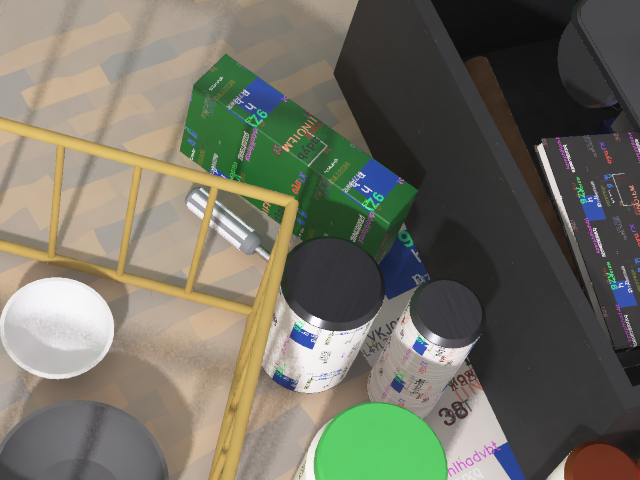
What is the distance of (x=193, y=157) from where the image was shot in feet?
3.736

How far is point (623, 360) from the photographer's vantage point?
1102 millimetres

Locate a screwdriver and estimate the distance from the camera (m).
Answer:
[227,224], 1.099 m

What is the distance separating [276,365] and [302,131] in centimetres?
17.4

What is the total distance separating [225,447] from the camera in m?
0.949

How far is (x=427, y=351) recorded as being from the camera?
0.964 meters

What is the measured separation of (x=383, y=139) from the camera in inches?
45.42

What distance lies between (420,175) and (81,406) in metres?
0.316

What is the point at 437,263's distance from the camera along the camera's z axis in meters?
1.114

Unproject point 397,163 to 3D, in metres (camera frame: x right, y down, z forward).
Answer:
(0.061, -0.060, 1.140)

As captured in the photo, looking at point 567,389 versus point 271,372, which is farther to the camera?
point 271,372

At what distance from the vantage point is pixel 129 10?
1208 millimetres

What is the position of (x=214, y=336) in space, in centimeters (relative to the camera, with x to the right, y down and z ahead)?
(-7.8, 7.2, 106.9)

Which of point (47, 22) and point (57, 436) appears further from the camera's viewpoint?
point (47, 22)

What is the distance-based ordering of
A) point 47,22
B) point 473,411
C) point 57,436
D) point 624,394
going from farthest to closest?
1. point 47,22
2. point 473,411
3. point 57,436
4. point 624,394

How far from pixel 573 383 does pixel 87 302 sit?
1.151ft

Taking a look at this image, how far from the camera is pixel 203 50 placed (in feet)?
3.945

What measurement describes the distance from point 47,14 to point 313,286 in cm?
37.3

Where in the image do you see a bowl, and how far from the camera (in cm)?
[56,328], 104.2 cm
